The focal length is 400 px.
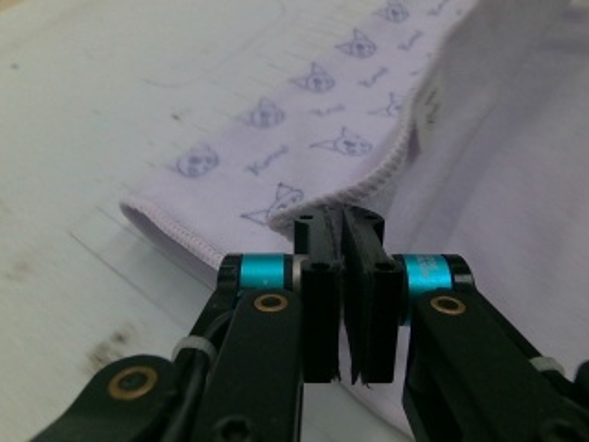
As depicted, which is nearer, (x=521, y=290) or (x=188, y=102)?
(x=521, y=290)

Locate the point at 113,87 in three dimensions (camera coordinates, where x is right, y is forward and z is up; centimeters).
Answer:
(-13.0, 28.5, 9.6)

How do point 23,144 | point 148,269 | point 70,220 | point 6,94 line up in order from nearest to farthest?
1. point 148,269
2. point 70,220
3. point 23,144
4. point 6,94

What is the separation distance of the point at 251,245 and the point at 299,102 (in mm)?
119

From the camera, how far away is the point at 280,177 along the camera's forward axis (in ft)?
0.738

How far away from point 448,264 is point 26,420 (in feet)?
0.550

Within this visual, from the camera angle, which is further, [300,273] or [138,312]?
[138,312]

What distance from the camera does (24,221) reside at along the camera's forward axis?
21.5 cm

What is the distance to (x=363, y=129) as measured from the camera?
0.247m

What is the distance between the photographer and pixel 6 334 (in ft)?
0.578

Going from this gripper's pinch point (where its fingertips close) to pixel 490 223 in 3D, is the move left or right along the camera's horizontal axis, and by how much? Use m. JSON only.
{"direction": "right", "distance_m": 0.089}

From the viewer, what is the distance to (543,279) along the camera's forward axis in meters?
0.182

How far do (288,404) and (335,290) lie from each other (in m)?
0.034

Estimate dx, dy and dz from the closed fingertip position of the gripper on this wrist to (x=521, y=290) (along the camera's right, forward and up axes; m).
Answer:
(0.092, 0.066, -0.025)

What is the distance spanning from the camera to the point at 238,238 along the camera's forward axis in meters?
0.198

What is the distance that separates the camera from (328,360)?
0.084m

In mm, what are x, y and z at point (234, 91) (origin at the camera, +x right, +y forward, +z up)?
(-42, 277, 90)

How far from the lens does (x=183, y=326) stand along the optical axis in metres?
0.176

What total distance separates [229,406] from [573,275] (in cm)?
18.9

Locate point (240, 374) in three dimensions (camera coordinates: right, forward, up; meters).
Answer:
(-0.008, 0.055, -0.021)

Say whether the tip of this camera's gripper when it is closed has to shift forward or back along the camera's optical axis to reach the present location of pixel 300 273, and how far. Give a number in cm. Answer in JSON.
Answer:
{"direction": "back", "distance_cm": 2.8}

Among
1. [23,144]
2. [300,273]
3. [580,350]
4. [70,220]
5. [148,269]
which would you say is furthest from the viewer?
[23,144]

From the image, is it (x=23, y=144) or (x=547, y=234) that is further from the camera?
(x=23, y=144)

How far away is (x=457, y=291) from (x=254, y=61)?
0.864 feet

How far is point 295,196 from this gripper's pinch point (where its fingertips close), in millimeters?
105

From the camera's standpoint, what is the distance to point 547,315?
6.71 inches

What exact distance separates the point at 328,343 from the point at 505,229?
154 mm
